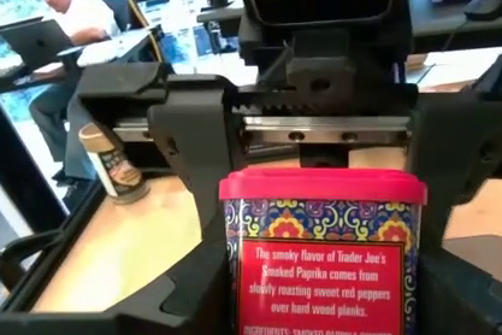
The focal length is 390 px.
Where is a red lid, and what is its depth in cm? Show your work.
Position in the image: (319, 184)
Edge pixels: (221, 182), (425, 187)
Apparent size = sqrt((425 - 221)**2 + (187 - 182)**2) = 204 px
Real size ~ 4.4 cm
Depth = focal length * real size / apparent size = 390 * 4.4 / 204 = 8.4 cm
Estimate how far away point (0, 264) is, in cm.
44.7
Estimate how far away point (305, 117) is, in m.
0.146
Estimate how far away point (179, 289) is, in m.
0.069
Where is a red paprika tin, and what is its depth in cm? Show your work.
Position in the image: (323, 223)
Edge pixels: (232, 280), (414, 280)
Apparent size = 414 - 232 = 182 px
Real size ~ 3.8 cm
Depth = focal length * real size / apparent size = 390 * 3.8 / 182 = 8.1 cm
